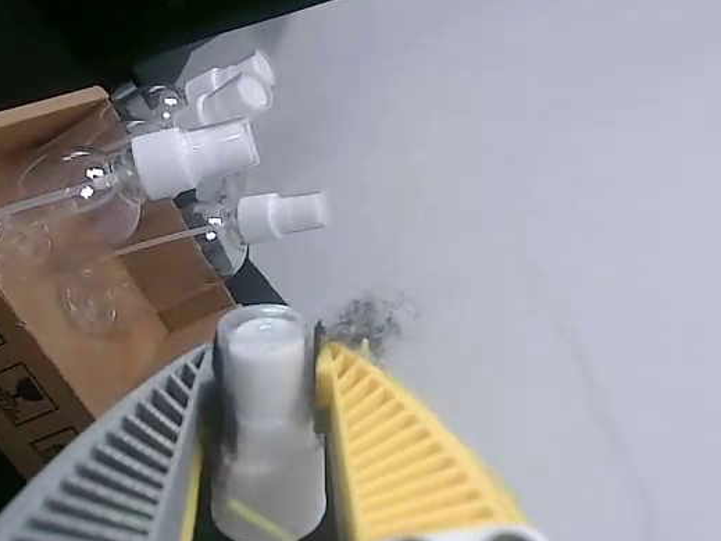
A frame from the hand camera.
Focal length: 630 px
The camera sees pixel (106, 344) at a depth of 0.341 meters.
Between pixel (54, 422) and pixel (507, 251), the object deeper in the scene is pixel (507, 251).
Weighing pixel (531, 409) against pixel (236, 228) for camera distance, the nearer is pixel (236, 228).
